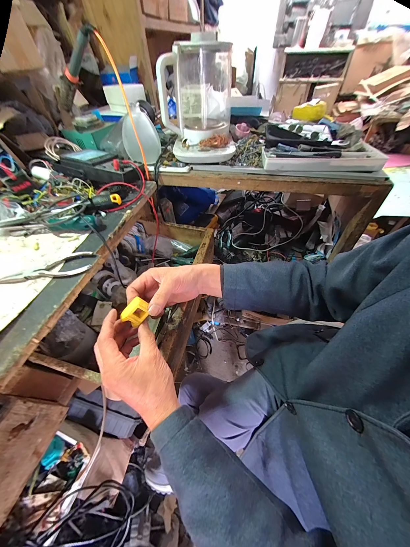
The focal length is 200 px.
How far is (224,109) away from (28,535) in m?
1.248

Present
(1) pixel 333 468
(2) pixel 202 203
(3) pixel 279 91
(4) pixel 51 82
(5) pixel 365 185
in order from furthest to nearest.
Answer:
1. (3) pixel 279 91
2. (2) pixel 202 203
3. (4) pixel 51 82
4. (5) pixel 365 185
5. (1) pixel 333 468

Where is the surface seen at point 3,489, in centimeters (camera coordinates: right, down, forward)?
(-29.6, 31.7, 28.9)

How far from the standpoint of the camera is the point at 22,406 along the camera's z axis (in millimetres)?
293

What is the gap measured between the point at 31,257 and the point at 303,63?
285.8 cm

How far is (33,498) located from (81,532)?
9.97 inches

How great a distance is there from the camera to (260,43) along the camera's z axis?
1.448 m

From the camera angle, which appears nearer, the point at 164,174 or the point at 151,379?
the point at 151,379

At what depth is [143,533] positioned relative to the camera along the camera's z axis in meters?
0.632

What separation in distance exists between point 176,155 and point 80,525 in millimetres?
1171

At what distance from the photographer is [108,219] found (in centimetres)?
42.7

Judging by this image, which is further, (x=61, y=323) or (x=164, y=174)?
(x=164, y=174)

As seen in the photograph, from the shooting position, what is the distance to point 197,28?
102.8 centimetres

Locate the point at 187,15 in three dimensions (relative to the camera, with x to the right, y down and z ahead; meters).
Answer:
(-0.082, -1.225, 0.935)

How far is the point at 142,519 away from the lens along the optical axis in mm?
656

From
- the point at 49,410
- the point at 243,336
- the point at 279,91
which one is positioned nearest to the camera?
the point at 49,410

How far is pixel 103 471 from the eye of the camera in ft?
2.122

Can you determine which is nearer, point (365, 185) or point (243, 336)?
point (365, 185)

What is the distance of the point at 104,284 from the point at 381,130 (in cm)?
255.7

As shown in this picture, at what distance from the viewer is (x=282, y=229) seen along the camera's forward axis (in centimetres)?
78.8

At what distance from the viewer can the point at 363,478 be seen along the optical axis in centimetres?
20.0

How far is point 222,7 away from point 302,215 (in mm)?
1535

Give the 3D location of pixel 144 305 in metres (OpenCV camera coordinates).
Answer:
(-0.092, 0.049, 0.301)
